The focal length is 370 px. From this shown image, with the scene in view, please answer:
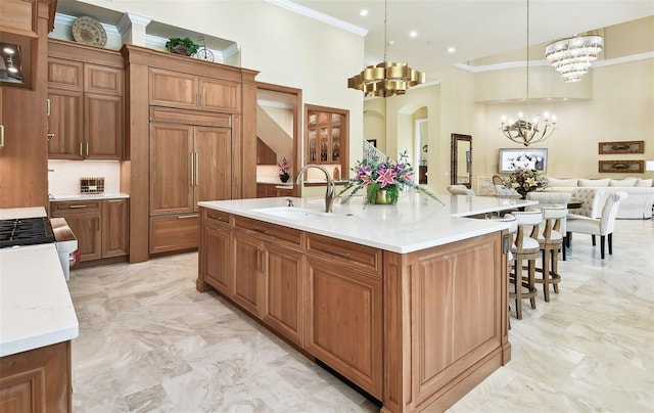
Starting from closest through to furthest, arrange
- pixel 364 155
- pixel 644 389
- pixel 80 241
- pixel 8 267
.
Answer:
pixel 8 267, pixel 644 389, pixel 80 241, pixel 364 155

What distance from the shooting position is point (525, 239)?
3.18 metres

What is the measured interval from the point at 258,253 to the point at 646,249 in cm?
604

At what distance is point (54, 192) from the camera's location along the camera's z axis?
4668 mm

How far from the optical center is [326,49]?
263 inches

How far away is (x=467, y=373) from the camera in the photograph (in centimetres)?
199

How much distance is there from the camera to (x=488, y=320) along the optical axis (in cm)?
216

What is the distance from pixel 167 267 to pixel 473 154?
34.4 ft

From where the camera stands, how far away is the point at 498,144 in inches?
495

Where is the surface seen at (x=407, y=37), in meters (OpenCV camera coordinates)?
(1.58, -3.34, 7.33)

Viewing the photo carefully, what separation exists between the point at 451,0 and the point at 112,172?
5669 millimetres

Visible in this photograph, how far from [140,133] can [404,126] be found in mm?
9129

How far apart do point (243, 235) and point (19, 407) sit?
2141 mm

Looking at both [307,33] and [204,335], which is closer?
[204,335]

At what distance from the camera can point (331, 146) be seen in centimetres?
777

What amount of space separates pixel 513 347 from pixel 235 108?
4.57 metres

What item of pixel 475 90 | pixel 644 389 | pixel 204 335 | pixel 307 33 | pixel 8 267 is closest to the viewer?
pixel 8 267

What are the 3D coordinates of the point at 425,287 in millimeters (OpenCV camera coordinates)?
(461, 380, 1737)

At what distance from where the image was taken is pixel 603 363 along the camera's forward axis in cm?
229

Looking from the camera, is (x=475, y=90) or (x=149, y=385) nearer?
(x=149, y=385)

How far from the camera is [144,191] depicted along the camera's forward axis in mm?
4707

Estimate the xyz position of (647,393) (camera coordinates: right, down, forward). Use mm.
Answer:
(1704, 992, 1978)

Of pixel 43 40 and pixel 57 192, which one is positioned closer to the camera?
pixel 43 40
